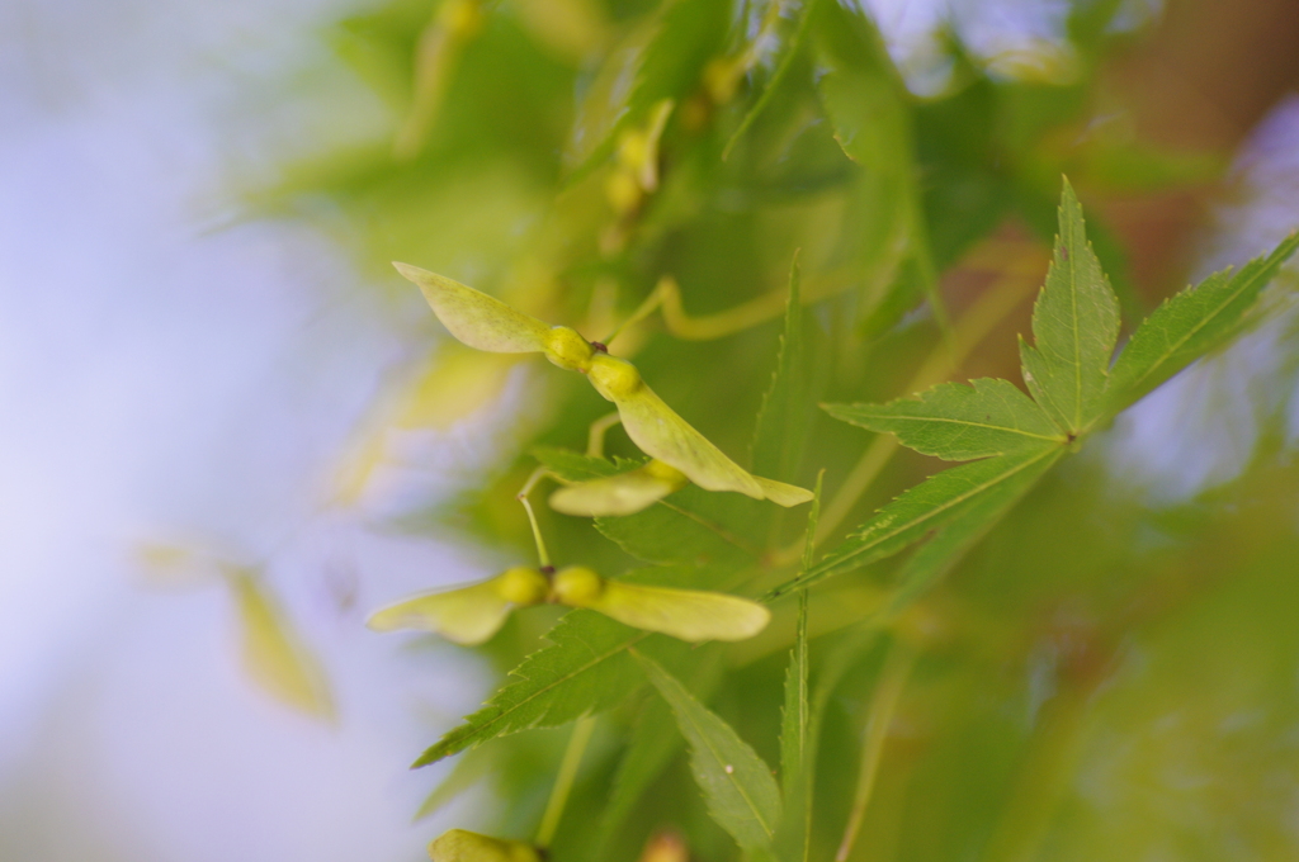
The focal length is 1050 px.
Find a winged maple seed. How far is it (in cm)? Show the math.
Position in the image: (612, 384)
Endpoints: (393, 264), (796, 505)
Size in the image = √((796 − 393)² + (505 − 264)²) = 470 px
True size ≈ 3.2 cm
Depth = focal length × true size / size in the image = 1050 × 3.2 / 470 = 7.1 cm
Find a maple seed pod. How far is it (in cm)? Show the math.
Position in the image: (466, 607)
Endpoints: (372, 629), (548, 588)
Size in the image = √((548 − 372)² + (629 − 588)²) = 181 px
True size ≈ 1.3 cm
Depth = focal length × true size / size in the image = 1050 × 1.3 / 181 = 7.5 cm
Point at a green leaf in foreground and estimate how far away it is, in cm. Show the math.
Position in the image: (927, 512)
Endpoints: (766, 595), (1063, 446)
Size in the image = √((1063 − 766)² + (595 − 446)²) = 332 px
True size ≈ 2.3 cm
Depth = focal length × true size / size in the image = 1050 × 2.3 / 332 = 7.3 cm
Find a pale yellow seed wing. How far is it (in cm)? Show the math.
Position in the image: (683, 611)
Endpoints: (589, 604), (766, 623)
Size in the image = √((766 − 589)² + (623 − 604)²) = 178 px
True size ≈ 1.3 cm
Depth = focal length × true size / size in the image = 1050 × 1.3 / 178 = 7.7 cm
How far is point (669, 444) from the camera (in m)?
0.068
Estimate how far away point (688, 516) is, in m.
0.084
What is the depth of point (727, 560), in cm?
8.8
